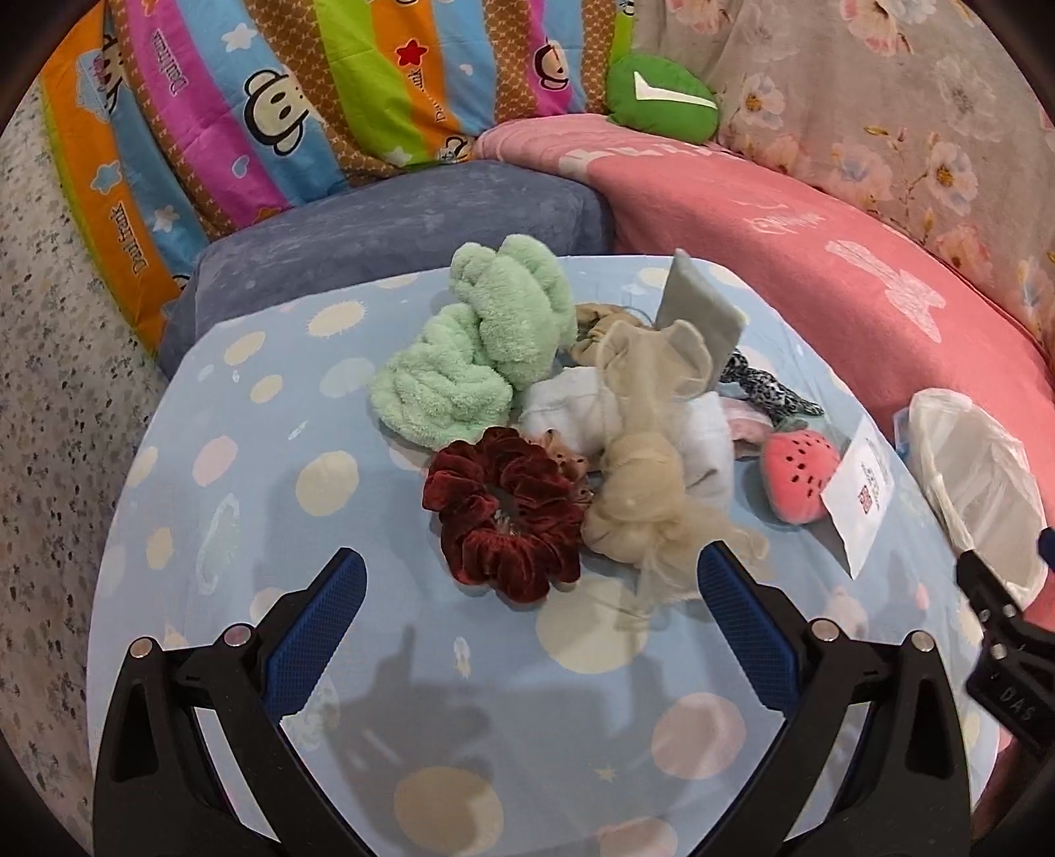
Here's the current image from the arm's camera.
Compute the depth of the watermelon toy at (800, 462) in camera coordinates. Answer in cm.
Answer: 19.2
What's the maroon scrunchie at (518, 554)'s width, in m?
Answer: 0.066
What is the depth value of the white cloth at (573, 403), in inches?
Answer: 8.6
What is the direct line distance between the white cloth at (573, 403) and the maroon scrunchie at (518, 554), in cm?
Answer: 8.9
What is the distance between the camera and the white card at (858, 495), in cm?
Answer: 19.1
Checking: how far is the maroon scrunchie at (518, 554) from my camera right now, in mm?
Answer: 171
